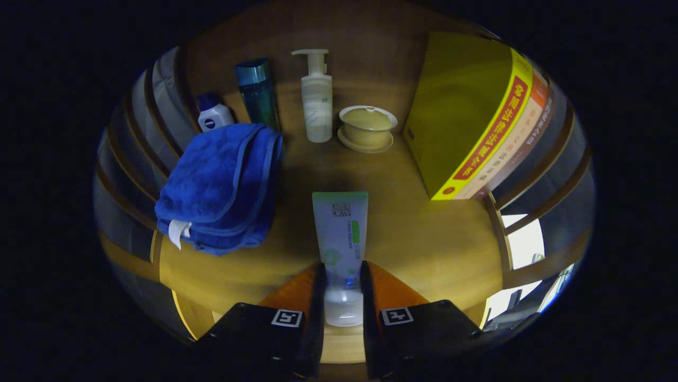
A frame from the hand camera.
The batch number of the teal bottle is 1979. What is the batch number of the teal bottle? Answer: 1979
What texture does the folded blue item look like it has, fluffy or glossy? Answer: Fluffy
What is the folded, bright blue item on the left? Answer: A blue towel
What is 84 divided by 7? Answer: 84 divided by 7 is 12.
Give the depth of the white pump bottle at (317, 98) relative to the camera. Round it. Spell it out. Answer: Twenty-two centimetres
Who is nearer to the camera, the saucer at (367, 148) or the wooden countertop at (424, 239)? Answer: The wooden countertop
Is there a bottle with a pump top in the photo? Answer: Yes
